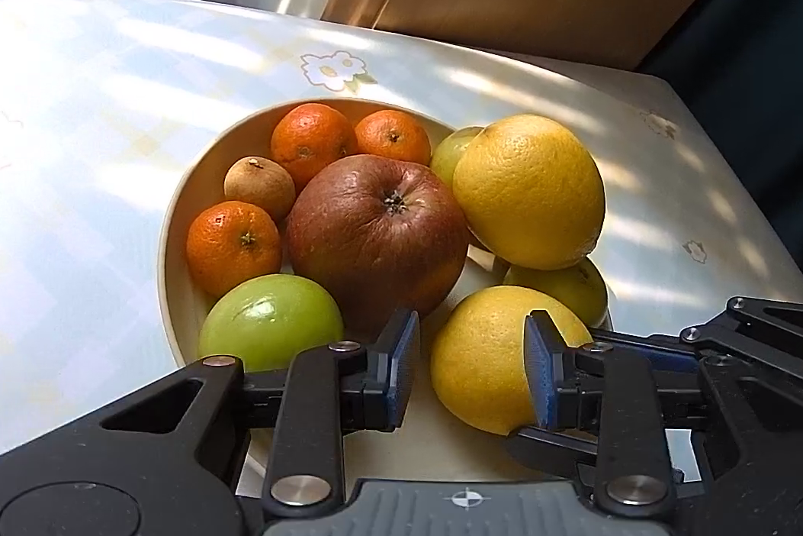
Question: Would cropping away the right half of this picture keep the green apple at (273, 316) in view?
Answer: Yes.

Question: Suppose the green apple at (273, 316) gets nudged to the left in the picture; would it end up more centred?
Answer: No.

